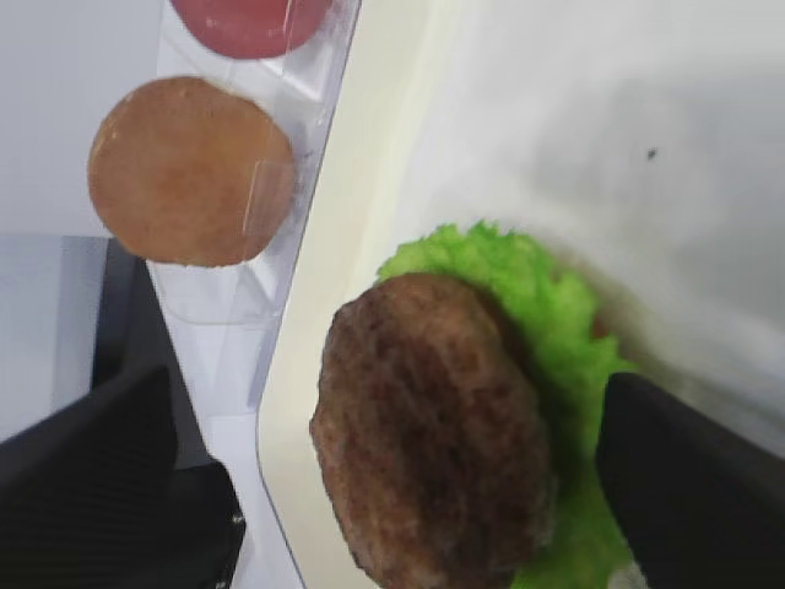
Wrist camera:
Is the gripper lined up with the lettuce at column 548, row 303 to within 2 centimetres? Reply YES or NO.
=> NO
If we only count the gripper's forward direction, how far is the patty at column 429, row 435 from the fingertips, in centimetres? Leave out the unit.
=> 1.6
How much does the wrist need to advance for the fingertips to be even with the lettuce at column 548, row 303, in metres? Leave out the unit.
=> 0.024
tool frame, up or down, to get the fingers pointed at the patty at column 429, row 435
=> down
